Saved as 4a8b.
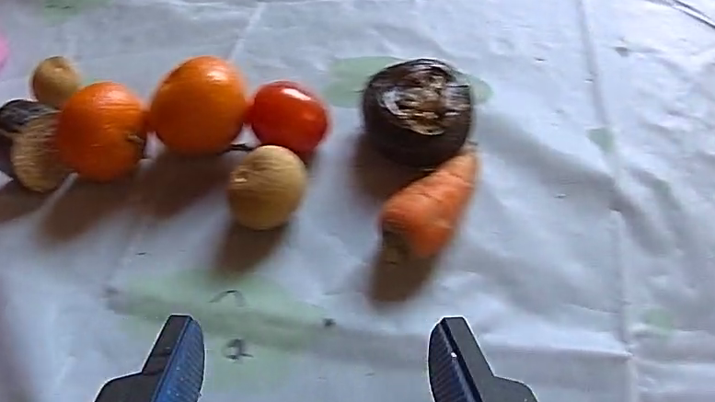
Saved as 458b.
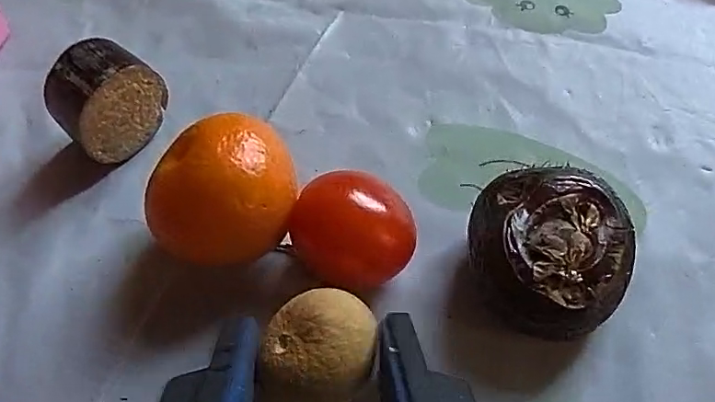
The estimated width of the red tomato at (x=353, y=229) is 28 millimeters.
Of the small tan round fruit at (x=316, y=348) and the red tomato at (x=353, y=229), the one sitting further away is the red tomato.
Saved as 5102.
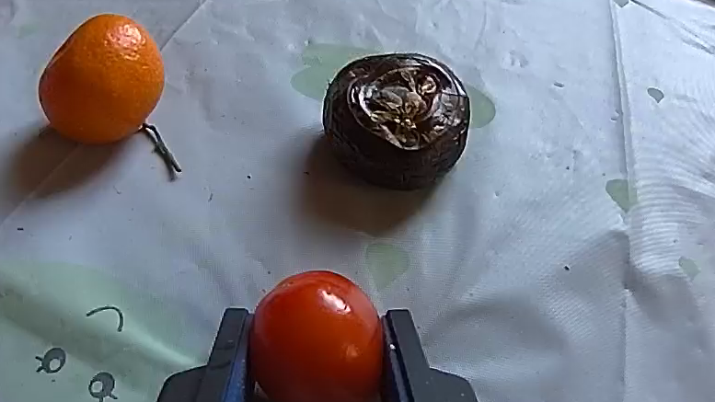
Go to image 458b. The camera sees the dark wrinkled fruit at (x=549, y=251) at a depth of 116 millimeters.
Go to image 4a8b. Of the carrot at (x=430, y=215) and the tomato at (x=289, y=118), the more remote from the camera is the tomato.
